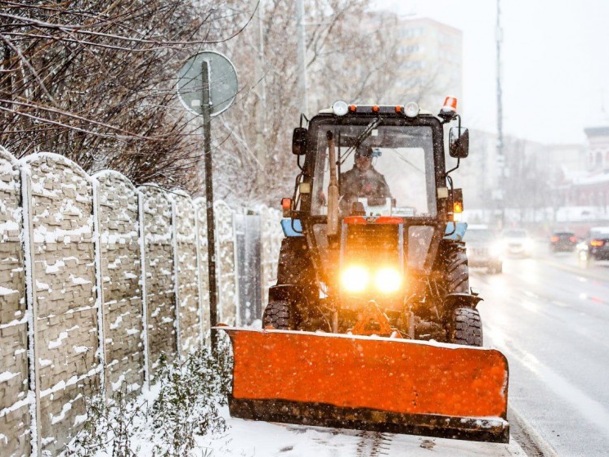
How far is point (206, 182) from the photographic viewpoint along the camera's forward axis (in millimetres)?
7695

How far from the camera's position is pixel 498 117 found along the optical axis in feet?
144

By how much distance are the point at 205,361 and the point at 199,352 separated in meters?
0.15

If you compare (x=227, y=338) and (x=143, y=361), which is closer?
(x=143, y=361)

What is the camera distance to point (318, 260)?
24.2 ft

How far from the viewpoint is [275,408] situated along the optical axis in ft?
19.2

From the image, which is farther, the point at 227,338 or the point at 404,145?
the point at 227,338

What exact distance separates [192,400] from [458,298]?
254 centimetres

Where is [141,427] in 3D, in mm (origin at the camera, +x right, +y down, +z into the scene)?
(-1331, 1633, 6035)

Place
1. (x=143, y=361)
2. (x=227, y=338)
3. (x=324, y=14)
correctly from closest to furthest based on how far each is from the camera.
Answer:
(x=143, y=361)
(x=227, y=338)
(x=324, y=14)

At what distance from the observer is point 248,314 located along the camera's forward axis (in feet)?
42.0

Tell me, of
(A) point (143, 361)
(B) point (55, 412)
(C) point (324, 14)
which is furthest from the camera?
(C) point (324, 14)

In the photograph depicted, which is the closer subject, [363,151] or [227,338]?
[363,151]

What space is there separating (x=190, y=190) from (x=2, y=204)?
6.96m

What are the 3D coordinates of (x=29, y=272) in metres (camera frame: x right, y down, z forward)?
(-1.78, 0.28, 4.77)

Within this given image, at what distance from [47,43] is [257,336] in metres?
2.71

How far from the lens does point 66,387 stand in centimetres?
534

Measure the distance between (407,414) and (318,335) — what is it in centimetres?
91

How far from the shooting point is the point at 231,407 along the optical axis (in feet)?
19.6

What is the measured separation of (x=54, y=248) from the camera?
17.2 ft

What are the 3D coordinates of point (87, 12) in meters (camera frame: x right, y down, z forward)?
(-1.32, -1.31, 4.48)

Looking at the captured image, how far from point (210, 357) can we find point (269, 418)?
2.50 meters

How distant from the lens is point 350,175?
7338mm
